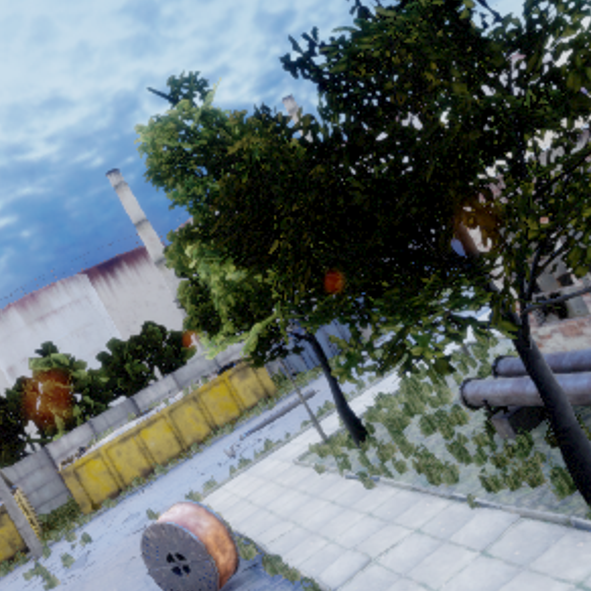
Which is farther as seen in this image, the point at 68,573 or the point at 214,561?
the point at 68,573

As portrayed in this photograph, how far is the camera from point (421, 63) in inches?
372

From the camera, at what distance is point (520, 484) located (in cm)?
1179

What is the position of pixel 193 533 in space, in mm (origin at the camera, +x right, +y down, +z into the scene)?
(-2188, 5055, 13457)

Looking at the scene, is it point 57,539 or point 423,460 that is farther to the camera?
point 57,539

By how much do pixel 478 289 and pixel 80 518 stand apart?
27.6 meters

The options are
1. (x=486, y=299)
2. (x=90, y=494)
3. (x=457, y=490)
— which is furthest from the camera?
(x=90, y=494)

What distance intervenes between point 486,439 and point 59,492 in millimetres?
30211

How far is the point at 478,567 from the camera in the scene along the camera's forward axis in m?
10.1

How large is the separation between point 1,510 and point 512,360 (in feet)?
83.3

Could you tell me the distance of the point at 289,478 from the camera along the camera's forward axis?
64.5 feet

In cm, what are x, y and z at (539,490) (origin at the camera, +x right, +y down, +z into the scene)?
(415, 339, 1142)

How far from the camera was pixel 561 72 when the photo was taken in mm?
6681

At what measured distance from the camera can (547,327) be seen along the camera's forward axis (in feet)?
54.5

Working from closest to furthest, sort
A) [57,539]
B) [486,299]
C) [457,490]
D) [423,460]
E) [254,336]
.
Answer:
[486,299] < [457,490] < [423,460] < [254,336] < [57,539]

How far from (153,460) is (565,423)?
1033 inches

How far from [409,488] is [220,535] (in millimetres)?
4210

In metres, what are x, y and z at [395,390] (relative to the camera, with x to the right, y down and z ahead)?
(3.34, 3.36, 22.63)

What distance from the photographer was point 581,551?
30.2ft

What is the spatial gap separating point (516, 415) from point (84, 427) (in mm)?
30452

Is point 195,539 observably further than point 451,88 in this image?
Yes

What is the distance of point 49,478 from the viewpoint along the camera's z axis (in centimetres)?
3701

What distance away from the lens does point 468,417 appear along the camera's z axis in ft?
54.1
